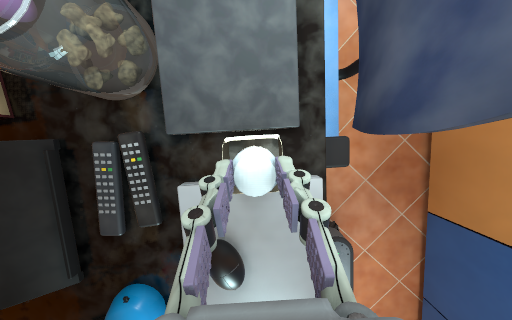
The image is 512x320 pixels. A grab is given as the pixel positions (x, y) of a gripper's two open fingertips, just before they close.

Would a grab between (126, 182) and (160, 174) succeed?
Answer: Yes

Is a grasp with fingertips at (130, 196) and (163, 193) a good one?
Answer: Yes

